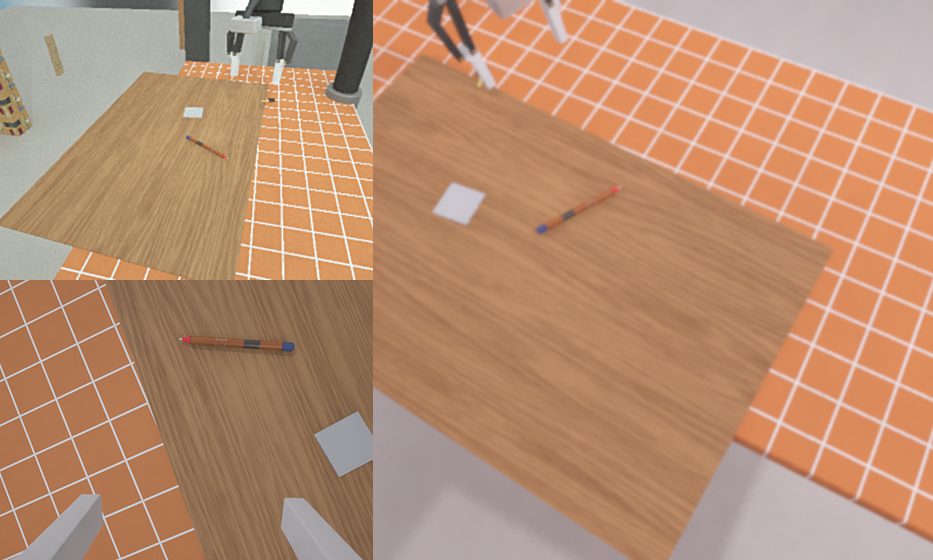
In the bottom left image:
Need depth of pixel 102,296 from the camera. -> 0.248 metres.
Need depth of the pen at pixel 239,343 from the camera. -> 0.220 metres.
Need depth of the tile at pixel 347,444 from the camera. -> 0.212 metres.
Need depth of pixel 146,425 from the camera. -> 0.239 metres.
Need depth of pixel 267,458 from the camera. -> 0.222 metres.
Need depth of pixel 192,411 from the camera. -> 0.231 metres.
